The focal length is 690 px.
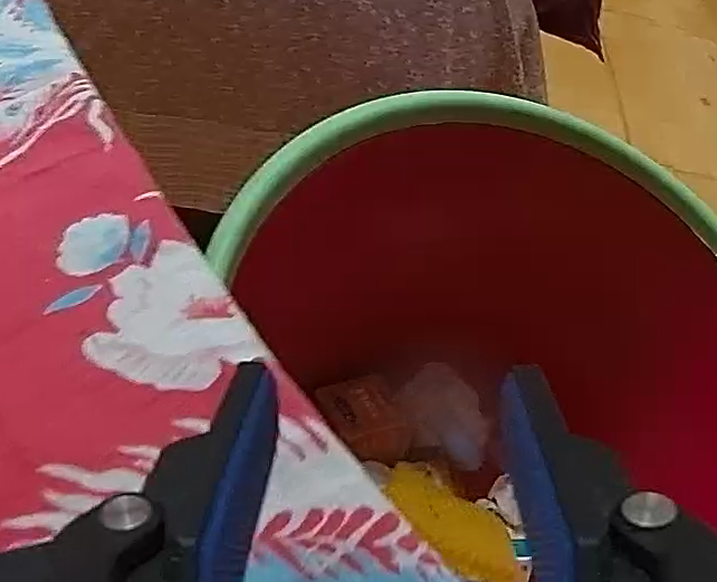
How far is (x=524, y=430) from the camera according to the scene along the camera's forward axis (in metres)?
0.101

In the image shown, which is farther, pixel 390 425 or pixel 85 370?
pixel 390 425

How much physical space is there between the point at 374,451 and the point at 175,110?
0.361 metres

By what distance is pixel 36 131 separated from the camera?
9.19 inches

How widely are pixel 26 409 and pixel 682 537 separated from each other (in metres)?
0.167

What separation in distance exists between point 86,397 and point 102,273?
4.2 cm

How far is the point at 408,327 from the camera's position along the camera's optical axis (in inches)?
16.21

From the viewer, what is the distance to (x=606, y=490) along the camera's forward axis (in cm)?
8.4

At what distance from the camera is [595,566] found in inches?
2.89

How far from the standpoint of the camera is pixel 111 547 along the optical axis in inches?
2.89

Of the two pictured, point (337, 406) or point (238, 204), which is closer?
point (238, 204)

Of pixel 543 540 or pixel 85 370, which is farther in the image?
pixel 85 370

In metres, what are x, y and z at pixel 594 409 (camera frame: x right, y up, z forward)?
(0.140, -0.074, 0.393)

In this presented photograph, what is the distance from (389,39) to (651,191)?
327mm

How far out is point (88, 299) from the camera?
199mm

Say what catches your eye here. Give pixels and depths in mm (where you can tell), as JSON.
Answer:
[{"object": "orange packet", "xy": [369, 407], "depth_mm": 429}, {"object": "whitish crumpled wrapper", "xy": [447, 401], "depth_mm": 439}, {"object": "yellow foam net", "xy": [452, 524]}]

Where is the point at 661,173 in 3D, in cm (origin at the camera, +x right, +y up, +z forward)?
(13.9, 5.2, 29.1)

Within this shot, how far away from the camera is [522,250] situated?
347 mm
